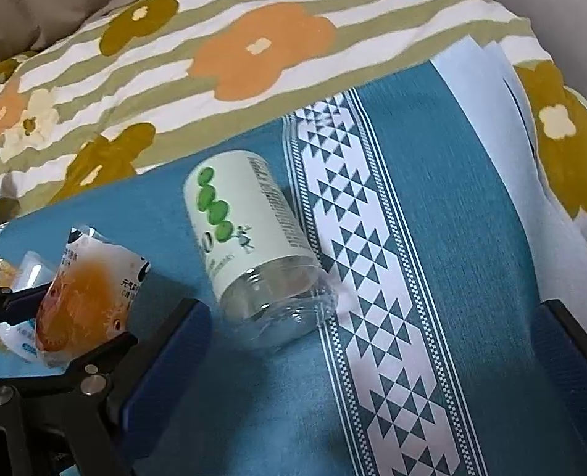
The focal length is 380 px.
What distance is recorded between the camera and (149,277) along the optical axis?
273mm

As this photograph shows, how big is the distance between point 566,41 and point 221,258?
0.789 m

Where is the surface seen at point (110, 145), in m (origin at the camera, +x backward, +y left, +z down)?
(-0.654, 0.359, -0.164)

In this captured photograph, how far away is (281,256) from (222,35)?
2.202ft

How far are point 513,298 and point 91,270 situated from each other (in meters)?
0.240

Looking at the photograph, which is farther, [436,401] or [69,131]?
[69,131]

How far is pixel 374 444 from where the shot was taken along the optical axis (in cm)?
18.6

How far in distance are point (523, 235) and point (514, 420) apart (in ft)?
0.374

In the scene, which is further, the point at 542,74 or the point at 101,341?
the point at 542,74

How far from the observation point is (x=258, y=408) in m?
0.213

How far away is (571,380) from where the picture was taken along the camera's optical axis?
0.240 feet

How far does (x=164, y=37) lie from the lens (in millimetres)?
751

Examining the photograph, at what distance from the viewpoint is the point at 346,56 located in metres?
0.568

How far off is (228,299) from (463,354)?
13.2 centimetres

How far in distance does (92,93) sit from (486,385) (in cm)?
92.1

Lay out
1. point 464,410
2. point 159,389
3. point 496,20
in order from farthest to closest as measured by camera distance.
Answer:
point 496,20 → point 464,410 → point 159,389

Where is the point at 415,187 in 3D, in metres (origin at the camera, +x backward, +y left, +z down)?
(-0.245, -0.082, -0.033)

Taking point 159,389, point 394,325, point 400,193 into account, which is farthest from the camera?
point 400,193

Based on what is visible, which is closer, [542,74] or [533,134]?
[533,134]

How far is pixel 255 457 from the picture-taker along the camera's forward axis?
0.658ft

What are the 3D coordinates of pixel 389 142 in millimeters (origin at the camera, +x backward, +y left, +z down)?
(-266, -69, -70)

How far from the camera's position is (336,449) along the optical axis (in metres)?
0.191

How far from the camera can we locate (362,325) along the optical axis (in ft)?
0.712
